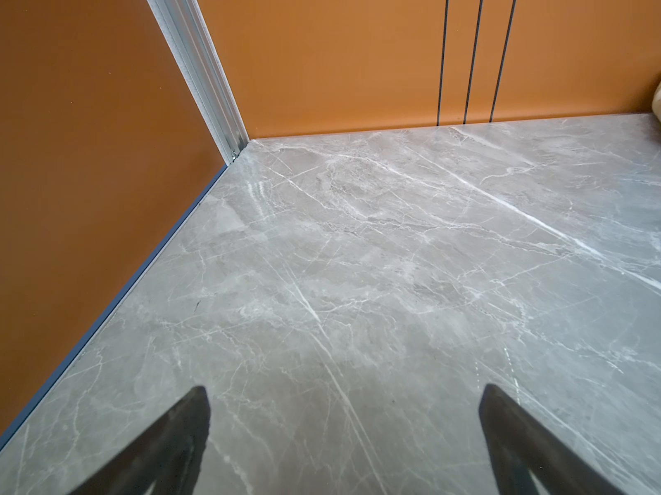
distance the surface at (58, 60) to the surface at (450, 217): 39cm
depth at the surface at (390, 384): 17cm
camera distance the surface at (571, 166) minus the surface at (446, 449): 12cm
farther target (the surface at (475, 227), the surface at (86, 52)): The surface at (86, 52)
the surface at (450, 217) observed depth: 25cm
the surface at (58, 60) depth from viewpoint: 27cm
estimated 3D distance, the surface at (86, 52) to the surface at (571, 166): 50cm
